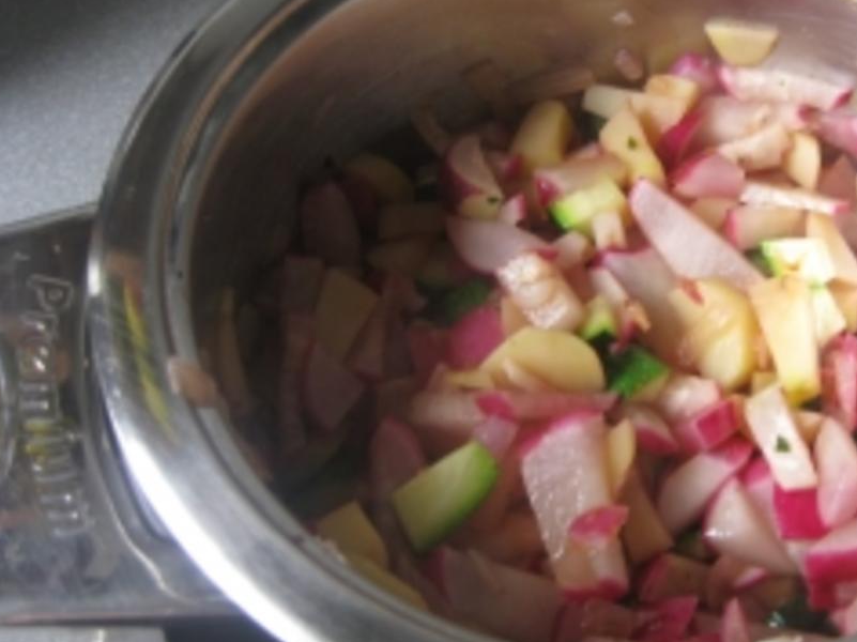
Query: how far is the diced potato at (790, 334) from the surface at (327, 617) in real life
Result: 5.4 inches
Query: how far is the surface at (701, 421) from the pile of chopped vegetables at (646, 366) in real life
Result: 0.7 inches
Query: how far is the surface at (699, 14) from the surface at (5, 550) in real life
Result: 7.2 inches
